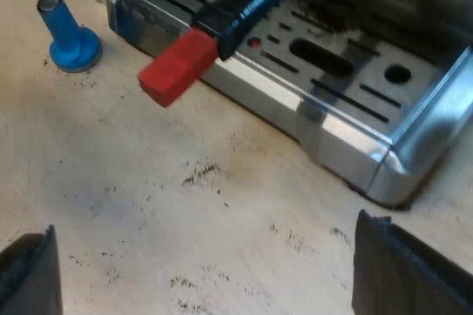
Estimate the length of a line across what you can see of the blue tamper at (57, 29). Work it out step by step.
Physical size ≈ 7.3 cm
Endpoints: (37, 7), (91, 66)
Size in the image = √((91 − 37)² + (66 − 7)²) = 80 px
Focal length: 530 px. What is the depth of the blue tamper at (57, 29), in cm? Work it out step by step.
Distance = focal length × physical size / size in the image = 530 × 7.3 / 80 = 48.4 cm
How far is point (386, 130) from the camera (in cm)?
37.9
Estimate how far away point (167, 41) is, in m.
0.473
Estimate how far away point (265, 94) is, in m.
0.422
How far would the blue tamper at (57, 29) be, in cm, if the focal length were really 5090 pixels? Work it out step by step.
Distance = focal length × physical size / size in the image = 5090 × 7.3 / 80 = 464.5 cm
